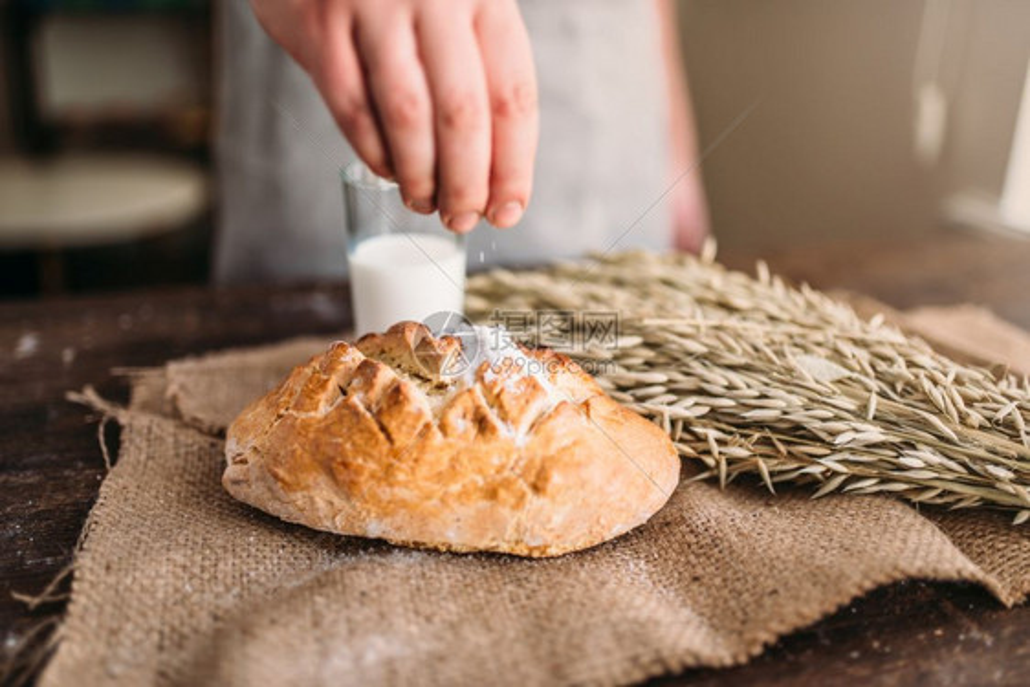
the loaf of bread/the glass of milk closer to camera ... loaf of bread
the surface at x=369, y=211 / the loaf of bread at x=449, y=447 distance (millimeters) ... 226
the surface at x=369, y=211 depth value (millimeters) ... 786
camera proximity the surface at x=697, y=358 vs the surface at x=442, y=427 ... surface at x=442, y=427
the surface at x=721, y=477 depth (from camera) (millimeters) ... 671
